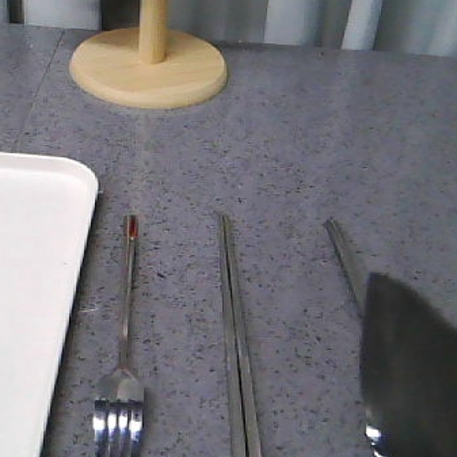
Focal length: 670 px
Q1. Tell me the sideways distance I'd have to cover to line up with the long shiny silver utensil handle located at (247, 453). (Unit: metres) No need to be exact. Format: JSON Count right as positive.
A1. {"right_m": 0.04}

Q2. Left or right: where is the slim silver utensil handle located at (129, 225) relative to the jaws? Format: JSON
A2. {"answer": "left"}

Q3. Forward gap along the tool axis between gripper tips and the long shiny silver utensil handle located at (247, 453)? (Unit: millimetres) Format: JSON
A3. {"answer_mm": 152}

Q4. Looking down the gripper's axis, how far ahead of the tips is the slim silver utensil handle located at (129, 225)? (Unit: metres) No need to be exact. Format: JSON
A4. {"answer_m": 0.31}

